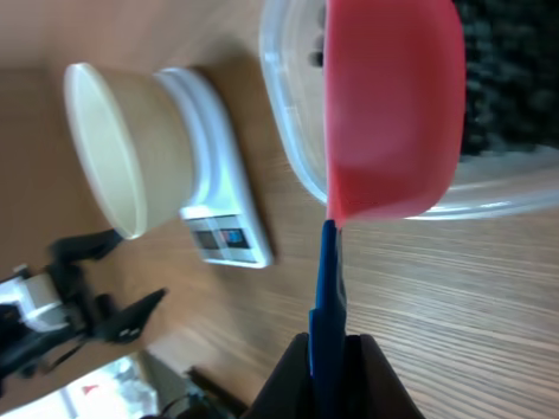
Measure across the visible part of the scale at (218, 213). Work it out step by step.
True span ~ 21.5 cm
Edges: (173, 68), (235, 265)
Span in the image = sqrt((235 - 173)**2 + (265 - 68)**2) = 207 px
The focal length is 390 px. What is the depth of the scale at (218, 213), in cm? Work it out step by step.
Depth = focal length * true span / span in the image = 390 * 21.5 / 207 = 40.5 cm
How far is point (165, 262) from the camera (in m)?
0.683
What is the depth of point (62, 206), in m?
0.959
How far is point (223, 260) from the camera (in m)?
0.454
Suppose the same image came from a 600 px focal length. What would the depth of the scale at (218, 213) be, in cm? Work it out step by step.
Depth = focal length * true span / span in the image = 600 * 21.5 / 207 = 62.3 cm
